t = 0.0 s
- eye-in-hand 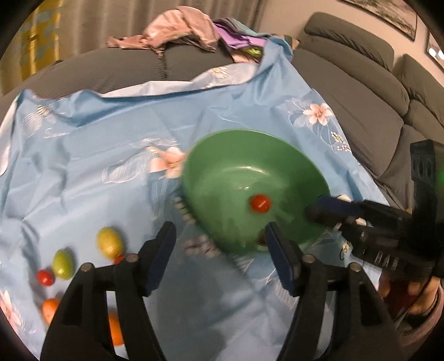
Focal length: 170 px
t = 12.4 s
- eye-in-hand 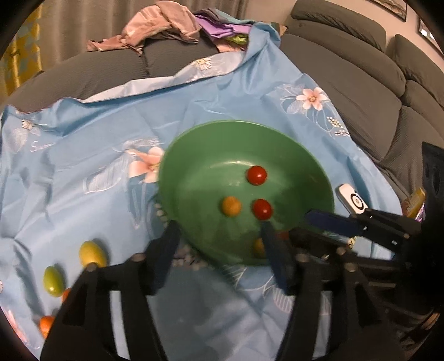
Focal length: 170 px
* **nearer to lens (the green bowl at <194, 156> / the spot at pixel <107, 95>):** green bowl at <194, 156>
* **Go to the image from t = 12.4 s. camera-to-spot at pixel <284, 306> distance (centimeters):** 15
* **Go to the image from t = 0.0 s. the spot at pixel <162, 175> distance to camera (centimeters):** 24
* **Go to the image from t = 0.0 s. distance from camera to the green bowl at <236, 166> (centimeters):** 30
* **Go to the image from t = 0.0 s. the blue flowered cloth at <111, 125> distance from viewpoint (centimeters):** 35
